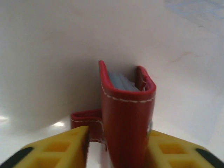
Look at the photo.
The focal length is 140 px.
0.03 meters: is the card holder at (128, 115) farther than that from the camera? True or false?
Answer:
True
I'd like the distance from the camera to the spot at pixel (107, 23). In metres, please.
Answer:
0.104
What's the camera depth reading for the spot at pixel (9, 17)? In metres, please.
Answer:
0.078
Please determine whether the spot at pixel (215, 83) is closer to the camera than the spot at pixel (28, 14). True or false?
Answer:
False
